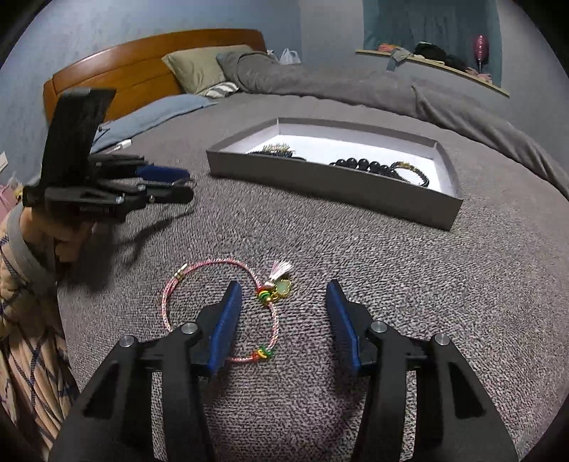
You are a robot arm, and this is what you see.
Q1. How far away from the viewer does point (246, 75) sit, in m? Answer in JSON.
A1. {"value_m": 0.961}

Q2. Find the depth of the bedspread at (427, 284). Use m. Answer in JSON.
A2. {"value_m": 0.120}

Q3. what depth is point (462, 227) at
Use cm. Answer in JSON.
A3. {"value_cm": 16.2}

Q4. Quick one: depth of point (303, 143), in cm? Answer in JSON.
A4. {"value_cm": 34.4}

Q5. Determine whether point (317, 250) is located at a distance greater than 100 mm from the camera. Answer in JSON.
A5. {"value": true}

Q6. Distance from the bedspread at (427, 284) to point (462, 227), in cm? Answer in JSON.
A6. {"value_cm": 10.0}

